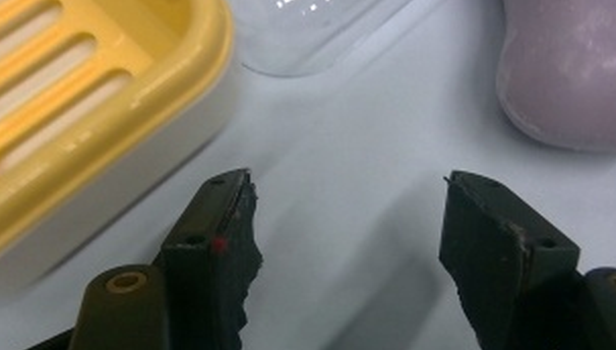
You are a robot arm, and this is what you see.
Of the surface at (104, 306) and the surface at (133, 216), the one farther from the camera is the surface at (133, 216).
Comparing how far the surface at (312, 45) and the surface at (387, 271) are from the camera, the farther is the surface at (312, 45).
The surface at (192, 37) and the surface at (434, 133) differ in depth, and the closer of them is the surface at (192, 37).
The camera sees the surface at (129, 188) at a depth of 106 mm.
